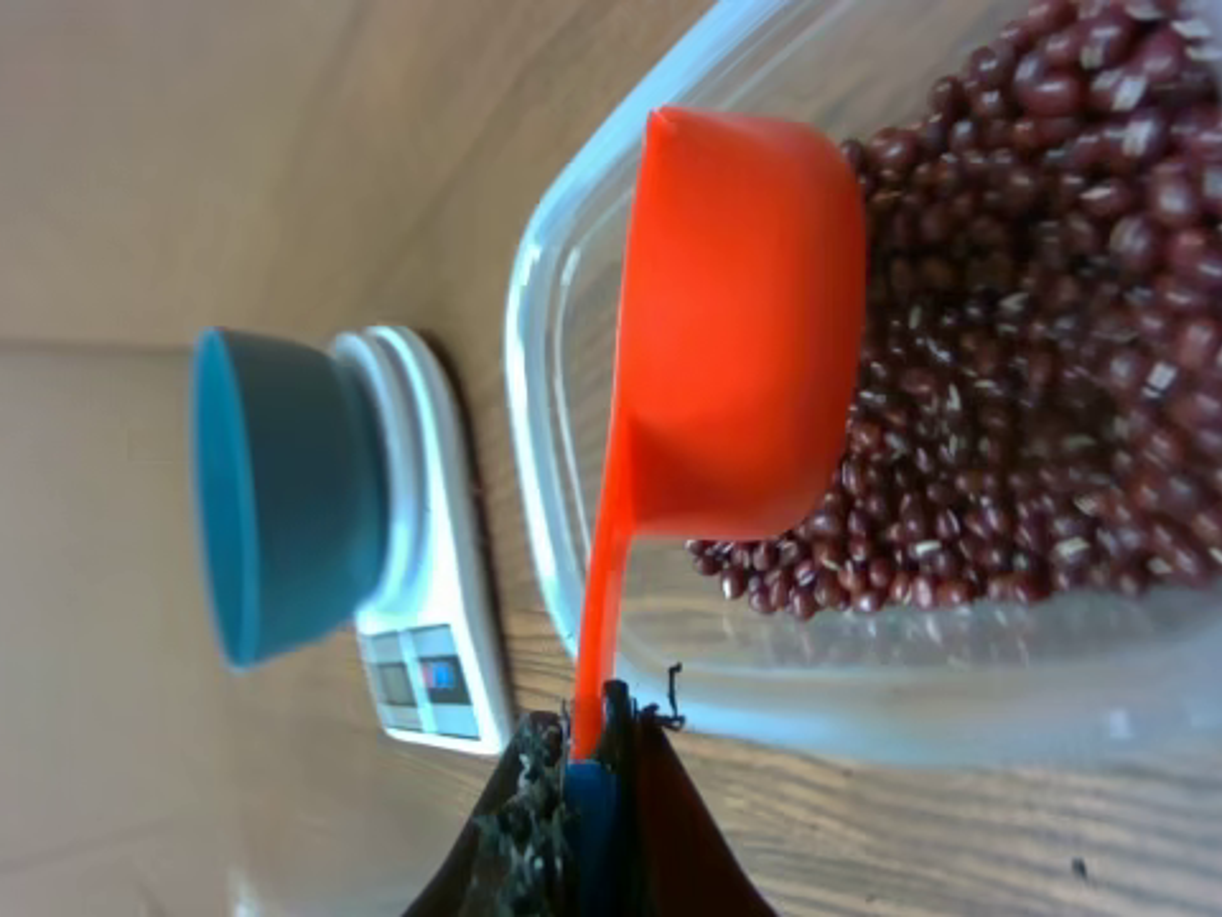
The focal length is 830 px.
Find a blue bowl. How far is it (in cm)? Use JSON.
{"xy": [283, 424], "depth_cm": 34.8}
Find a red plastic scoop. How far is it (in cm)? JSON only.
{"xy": [742, 281], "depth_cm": 10.5}
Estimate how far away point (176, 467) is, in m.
1.10
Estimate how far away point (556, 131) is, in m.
0.32
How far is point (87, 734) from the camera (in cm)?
101.1
